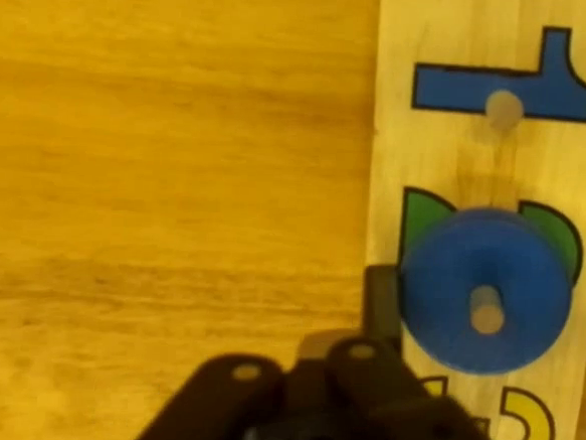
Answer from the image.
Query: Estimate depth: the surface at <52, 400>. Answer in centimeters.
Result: 20.8 centimeters
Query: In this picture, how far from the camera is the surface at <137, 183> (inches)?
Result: 7.4 inches
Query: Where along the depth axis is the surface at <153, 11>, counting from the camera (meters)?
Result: 0.175 meters
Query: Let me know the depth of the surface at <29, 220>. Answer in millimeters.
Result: 195 millimeters
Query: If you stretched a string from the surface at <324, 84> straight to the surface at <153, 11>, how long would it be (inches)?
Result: 1.7 inches
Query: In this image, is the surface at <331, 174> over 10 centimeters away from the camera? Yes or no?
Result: yes
